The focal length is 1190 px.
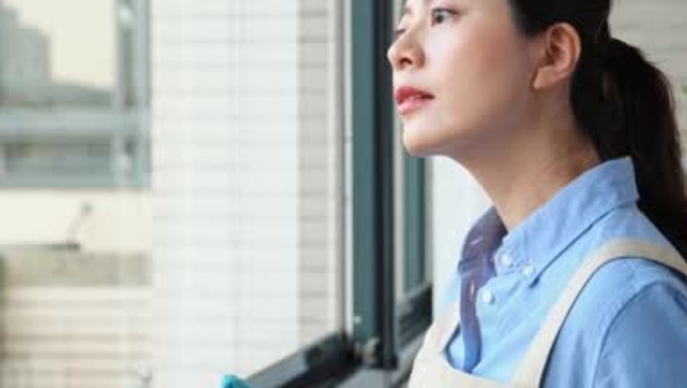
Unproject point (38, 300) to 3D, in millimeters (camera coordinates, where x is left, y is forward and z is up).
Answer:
(674, 2609, -236)

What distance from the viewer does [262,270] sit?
2598 mm

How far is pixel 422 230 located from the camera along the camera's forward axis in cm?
373

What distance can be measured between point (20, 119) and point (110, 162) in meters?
0.25

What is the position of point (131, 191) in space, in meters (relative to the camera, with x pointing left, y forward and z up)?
(0.49, 2.75, 0.01)

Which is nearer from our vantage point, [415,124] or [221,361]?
[415,124]

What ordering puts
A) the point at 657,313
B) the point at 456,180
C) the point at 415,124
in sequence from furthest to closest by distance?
the point at 456,180
the point at 415,124
the point at 657,313

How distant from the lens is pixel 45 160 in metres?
2.35

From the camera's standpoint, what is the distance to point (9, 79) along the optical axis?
93.1 inches

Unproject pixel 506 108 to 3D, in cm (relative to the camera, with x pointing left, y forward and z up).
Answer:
(-15, 111, 8)

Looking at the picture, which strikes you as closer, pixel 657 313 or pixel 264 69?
pixel 657 313

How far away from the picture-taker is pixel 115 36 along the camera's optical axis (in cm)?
280

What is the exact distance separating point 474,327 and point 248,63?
1.48m

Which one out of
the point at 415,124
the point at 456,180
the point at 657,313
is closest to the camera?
the point at 657,313

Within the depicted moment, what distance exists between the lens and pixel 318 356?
8.19 ft

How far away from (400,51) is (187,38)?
57.6 inches

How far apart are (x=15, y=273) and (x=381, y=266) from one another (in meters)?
0.81

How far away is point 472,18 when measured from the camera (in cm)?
111

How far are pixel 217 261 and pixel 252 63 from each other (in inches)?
16.9

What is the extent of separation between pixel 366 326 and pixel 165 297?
47 cm

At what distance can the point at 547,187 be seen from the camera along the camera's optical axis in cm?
115

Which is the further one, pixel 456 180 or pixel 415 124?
pixel 456 180

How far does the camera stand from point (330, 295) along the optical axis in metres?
2.70
